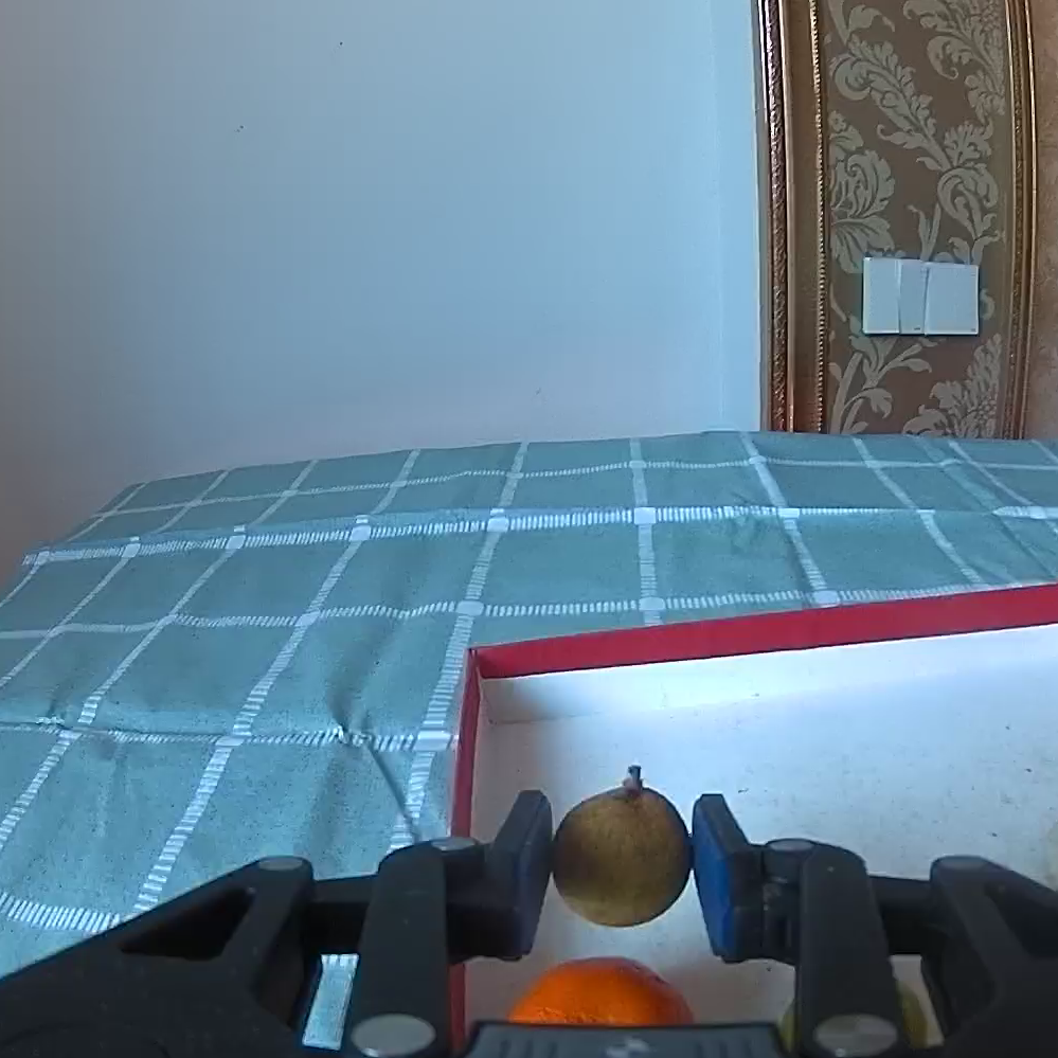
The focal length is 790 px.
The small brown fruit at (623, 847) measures 2.6 cm across.
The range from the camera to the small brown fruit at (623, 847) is 13.9 cm.
